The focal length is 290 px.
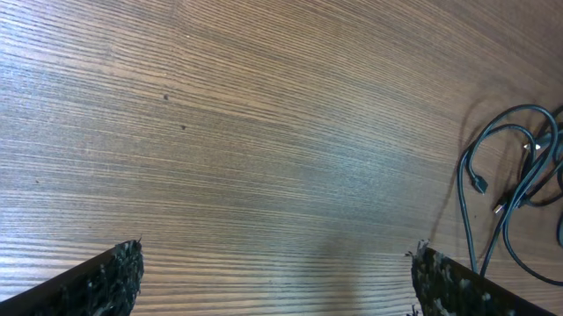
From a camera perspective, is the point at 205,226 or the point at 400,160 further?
the point at 400,160

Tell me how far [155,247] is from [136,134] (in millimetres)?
95

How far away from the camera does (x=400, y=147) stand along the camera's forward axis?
308 mm

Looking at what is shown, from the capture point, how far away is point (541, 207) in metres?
0.43

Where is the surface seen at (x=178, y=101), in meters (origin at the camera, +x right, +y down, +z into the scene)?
(-0.080, -0.044, 0.218)

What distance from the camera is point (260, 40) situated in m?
0.23

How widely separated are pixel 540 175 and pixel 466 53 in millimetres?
247

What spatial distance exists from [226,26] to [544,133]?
444 mm

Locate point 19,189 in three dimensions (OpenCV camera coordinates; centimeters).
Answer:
(-18.0, 2.1, 19.4)

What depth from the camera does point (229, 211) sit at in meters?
0.25

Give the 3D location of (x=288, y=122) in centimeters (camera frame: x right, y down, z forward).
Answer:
(0.5, -3.3, 25.5)

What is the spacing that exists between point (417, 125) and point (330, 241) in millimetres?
158

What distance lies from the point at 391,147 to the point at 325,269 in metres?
0.15

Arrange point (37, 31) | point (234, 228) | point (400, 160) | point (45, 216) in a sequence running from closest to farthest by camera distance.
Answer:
1. point (37, 31)
2. point (45, 216)
3. point (234, 228)
4. point (400, 160)

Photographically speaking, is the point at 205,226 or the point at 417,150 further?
the point at 417,150

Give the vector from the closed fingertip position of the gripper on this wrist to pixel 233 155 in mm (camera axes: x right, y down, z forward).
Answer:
(-40, -36, 148)

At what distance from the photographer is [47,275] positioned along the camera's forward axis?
0.692 feet

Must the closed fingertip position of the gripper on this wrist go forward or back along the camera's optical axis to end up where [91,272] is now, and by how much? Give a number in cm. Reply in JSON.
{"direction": "back", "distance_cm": 2.4}

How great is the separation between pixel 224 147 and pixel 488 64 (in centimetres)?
32.1

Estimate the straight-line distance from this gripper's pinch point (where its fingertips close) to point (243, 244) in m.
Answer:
0.18

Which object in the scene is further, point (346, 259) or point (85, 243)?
point (346, 259)

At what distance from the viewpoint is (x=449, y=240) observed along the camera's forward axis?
372 mm

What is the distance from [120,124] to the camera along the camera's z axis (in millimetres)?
207

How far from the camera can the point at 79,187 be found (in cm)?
20.7

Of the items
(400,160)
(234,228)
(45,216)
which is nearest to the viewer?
(45,216)

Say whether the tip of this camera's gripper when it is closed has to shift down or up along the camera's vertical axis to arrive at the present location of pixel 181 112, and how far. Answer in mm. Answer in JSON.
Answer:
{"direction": "up", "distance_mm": 70}

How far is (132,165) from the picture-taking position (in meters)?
0.22
